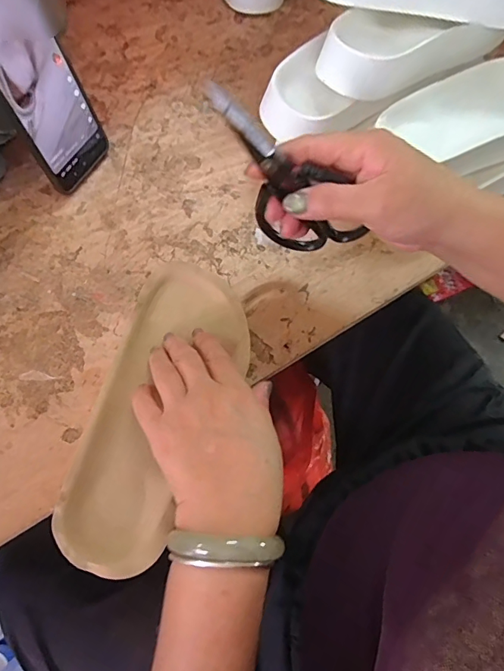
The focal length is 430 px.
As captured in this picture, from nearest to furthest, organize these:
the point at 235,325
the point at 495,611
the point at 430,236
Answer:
the point at 495,611
the point at 430,236
the point at 235,325

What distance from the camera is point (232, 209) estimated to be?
1.493 ft

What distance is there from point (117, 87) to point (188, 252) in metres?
0.228

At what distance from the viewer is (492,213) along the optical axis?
1.076 ft

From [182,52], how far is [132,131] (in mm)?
131

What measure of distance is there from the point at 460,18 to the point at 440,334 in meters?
0.322

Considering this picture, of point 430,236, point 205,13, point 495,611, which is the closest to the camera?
point 495,611

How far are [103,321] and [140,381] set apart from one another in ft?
0.267

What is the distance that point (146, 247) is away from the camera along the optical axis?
16.49 inches

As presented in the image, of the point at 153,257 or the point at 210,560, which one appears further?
the point at 153,257

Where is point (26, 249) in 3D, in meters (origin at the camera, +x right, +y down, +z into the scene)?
(-0.215, -0.079, 0.399)

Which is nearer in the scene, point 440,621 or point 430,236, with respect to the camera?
point 440,621

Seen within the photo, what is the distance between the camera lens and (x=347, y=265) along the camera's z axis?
44.1cm

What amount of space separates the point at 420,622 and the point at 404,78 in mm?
425

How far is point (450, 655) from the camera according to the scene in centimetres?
18.0

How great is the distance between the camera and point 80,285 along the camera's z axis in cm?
39.1

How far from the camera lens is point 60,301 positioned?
382 mm

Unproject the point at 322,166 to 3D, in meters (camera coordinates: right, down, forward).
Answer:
(0.043, -0.111, 0.326)

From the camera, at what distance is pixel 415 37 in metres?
0.470

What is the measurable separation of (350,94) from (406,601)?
0.401m

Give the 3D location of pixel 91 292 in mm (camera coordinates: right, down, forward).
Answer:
(-149, -37, 390)

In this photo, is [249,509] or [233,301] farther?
[233,301]

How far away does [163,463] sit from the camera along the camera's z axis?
26.7cm
